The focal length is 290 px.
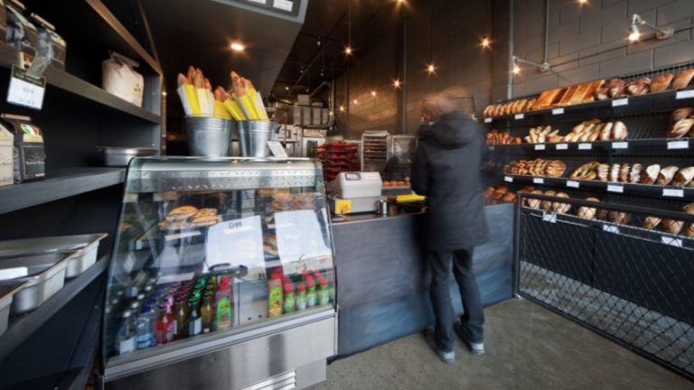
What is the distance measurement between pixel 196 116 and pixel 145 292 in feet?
2.67

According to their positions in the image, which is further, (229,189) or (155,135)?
(155,135)

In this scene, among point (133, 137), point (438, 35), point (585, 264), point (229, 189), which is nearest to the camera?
point (229, 189)

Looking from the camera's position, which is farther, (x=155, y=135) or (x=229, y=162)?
(x=155, y=135)

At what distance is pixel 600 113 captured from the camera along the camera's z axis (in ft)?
10.9

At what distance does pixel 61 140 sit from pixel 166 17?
3.14ft

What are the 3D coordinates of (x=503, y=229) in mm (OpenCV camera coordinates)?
(1480, 328, 2727)

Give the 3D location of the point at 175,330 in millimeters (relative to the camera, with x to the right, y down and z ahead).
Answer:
(-734, 583, 1238)

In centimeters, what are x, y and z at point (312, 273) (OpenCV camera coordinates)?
(-19, 43, 158)

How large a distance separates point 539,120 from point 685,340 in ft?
8.93

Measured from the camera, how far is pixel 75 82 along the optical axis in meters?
0.97

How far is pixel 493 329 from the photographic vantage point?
2330 millimetres

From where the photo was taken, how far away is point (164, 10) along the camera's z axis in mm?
1708

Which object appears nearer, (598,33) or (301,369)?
(301,369)

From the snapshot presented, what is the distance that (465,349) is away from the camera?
2105 millimetres

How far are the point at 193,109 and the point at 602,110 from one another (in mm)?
4155

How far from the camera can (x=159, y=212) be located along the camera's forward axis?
1.42 meters

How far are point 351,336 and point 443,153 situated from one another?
1.38m

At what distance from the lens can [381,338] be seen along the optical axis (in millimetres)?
2129

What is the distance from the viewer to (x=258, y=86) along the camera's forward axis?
3.62 metres

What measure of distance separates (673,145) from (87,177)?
13.1 ft

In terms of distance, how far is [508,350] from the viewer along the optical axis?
6.85 feet

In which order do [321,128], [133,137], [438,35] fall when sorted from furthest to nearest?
[321,128] > [438,35] > [133,137]
